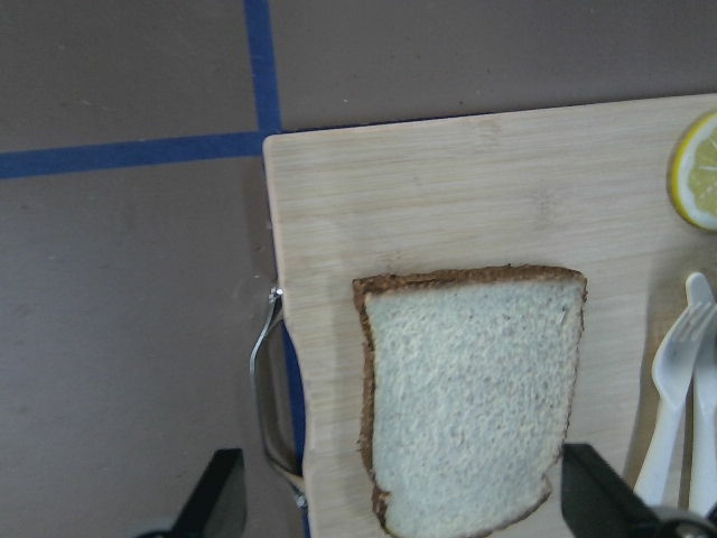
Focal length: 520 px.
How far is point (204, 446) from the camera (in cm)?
24.8
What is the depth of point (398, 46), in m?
0.223
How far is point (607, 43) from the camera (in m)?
0.241
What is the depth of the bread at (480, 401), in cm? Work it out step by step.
Actual size ≈ 10.2 cm
Edges: (365, 406), (571, 398)
Size in the image = √((571 - 365)² + (406 - 398)²) = 206 px
Depth = focal length × actual size / size in the image = 520 × 10.2 / 206 = 25.7 cm
